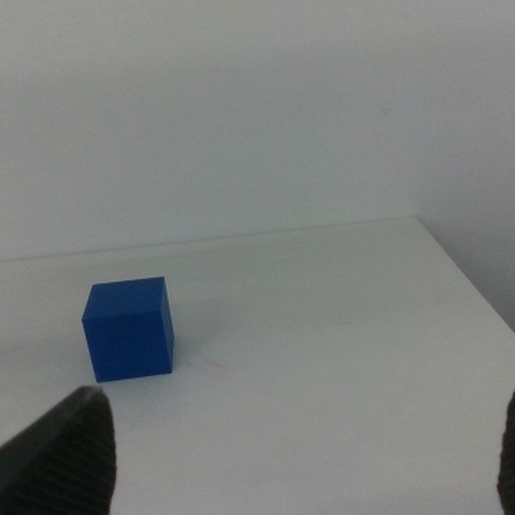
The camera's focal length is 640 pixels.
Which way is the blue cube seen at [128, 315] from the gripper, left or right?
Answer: left
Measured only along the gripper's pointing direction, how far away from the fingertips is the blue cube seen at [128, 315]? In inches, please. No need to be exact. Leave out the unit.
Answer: 11
